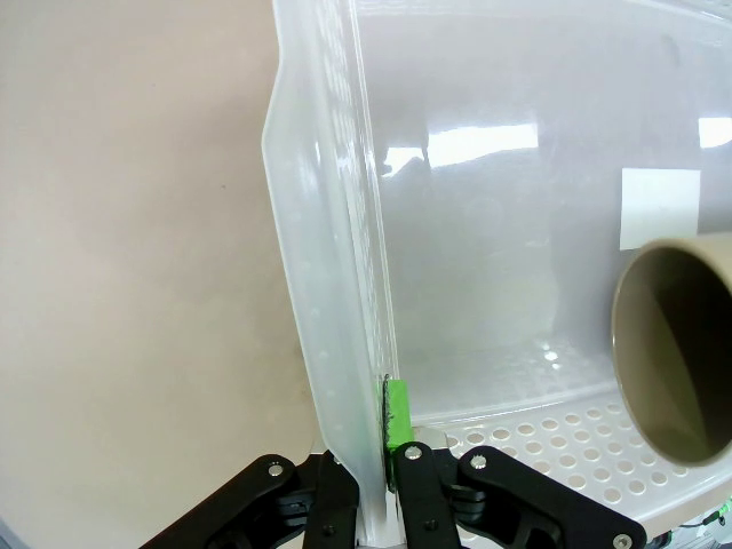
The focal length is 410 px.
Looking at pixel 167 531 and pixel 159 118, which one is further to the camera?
pixel 159 118

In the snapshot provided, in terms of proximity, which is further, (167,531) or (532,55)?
(532,55)

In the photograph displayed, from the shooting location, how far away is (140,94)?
140 mm

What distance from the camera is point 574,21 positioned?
125 millimetres

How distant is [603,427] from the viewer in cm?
15.7

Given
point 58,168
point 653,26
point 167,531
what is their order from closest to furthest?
point 167,531 < point 653,26 < point 58,168

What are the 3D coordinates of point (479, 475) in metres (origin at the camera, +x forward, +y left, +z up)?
(0.089, -0.027, -0.046)

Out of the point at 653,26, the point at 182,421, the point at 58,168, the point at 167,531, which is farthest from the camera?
the point at 182,421

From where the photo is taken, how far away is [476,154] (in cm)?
14.4

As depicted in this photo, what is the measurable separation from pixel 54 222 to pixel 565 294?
0.237 metres

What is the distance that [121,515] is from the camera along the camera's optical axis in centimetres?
23.2

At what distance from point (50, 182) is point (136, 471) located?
176mm

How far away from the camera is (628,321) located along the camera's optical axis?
156mm

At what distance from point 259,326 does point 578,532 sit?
5.64 inches

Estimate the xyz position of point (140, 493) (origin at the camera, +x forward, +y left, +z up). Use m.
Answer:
(0.219, 0.148, -0.140)

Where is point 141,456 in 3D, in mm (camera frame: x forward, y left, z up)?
(207, 134, -105)

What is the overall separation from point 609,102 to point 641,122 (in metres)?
0.018

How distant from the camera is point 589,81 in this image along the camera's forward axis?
0.132 m

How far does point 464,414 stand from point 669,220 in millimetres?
130

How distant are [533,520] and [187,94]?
0.584 feet

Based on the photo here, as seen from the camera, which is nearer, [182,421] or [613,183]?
[613,183]

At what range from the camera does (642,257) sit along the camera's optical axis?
0.146 metres

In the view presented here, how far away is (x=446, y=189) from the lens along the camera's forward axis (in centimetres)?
14.9
